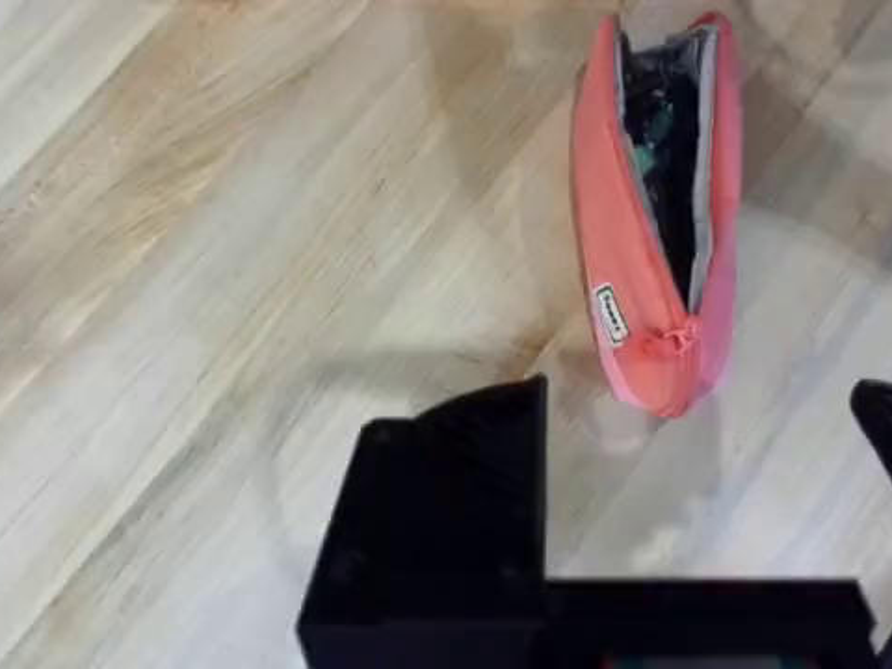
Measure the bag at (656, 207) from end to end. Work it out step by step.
Physical span: about 22.4 cm
Edges: (656, 47), (656, 413)
Span in pixels = 413 - 47 = 366 px
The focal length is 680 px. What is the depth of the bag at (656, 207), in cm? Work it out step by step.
Distance = focal length * physical span / span in pixels = 680 * 22.4 / 366 = 41.6 cm
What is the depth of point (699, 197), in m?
0.36
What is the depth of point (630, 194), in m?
0.36
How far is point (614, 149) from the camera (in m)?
0.36
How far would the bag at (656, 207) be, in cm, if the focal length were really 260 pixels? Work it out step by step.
Distance = focal length * physical span / span in pixels = 260 * 22.4 / 366 = 15.9 cm
